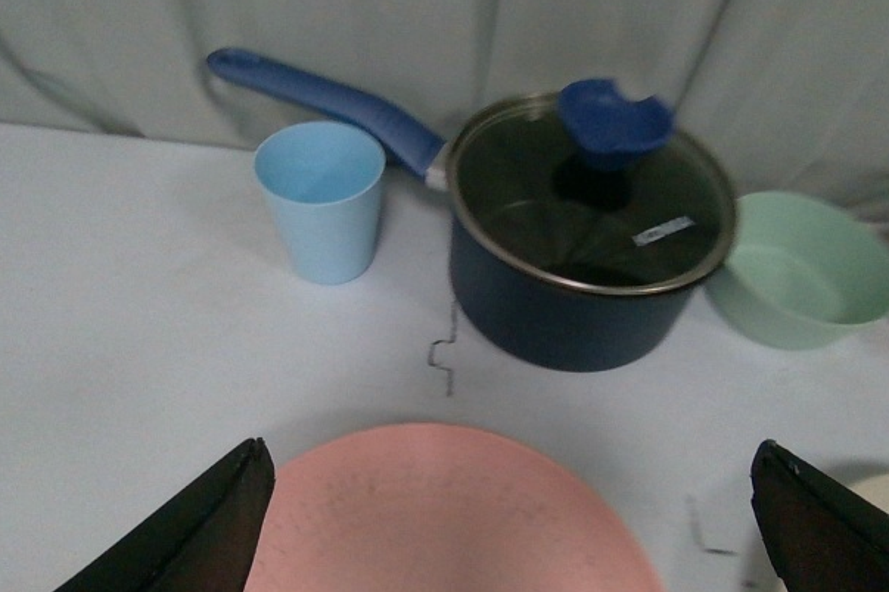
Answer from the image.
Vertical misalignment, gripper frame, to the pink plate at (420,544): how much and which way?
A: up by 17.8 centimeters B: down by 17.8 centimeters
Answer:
B
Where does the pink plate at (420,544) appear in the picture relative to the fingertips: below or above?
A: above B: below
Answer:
B
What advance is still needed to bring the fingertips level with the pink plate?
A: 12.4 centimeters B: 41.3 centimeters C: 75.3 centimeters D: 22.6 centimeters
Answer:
A
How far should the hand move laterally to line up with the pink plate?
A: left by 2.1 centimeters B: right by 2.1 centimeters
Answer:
A
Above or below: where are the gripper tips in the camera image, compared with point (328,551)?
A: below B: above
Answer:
B
